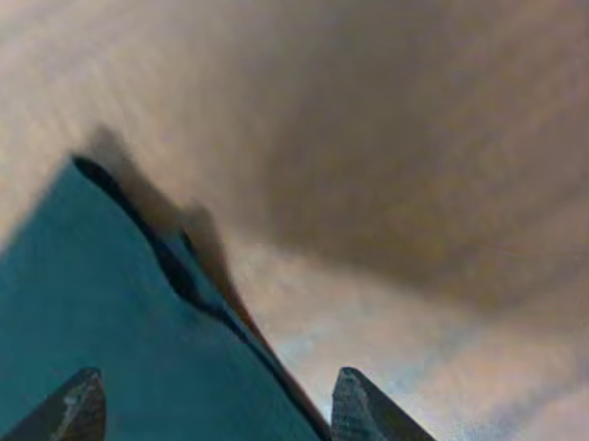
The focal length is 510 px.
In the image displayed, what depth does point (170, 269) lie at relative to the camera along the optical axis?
0.175 m

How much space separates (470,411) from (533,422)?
1.6 cm

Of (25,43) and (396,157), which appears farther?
(25,43)

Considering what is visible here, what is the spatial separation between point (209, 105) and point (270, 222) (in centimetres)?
4.6

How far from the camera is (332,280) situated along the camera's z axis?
0.163m

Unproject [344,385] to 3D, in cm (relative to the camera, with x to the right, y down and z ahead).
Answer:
(0.8, 2.9, 9.1)

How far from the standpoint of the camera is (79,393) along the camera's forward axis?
78 millimetres

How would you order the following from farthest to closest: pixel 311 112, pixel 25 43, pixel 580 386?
pixel 25 43 > pixel 311 112 > pixel 580 386

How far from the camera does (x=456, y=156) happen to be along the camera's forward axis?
6.21 inches

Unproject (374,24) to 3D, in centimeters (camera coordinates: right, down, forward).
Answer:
(2.4, -6.2, 16.6)

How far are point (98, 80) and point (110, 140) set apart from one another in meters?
0.025

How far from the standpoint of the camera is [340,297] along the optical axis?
0.162 meters

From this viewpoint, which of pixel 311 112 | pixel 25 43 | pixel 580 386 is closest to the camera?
pixel 580 386

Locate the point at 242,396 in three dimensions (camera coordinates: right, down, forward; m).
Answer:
(-0.017, 0.058, 0.166)

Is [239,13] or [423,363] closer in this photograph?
[423,363]

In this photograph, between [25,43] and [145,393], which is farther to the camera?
[25,43]

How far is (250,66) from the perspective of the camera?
17.3 centimetres

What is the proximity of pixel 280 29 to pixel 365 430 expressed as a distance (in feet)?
0.444

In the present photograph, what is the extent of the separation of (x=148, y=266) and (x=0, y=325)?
7.1 centimetres

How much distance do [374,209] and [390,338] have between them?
39 mm

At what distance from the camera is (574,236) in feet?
0.491

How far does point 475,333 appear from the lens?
15.3cm

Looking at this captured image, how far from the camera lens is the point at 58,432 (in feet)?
0.217
